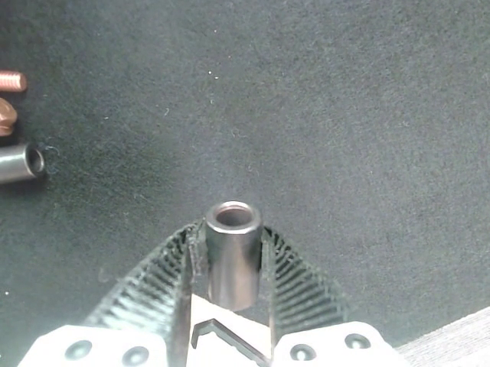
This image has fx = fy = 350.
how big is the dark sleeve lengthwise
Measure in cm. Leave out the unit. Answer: 4.2
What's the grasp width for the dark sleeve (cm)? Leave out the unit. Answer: 1.8
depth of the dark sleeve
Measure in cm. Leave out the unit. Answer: 11.8
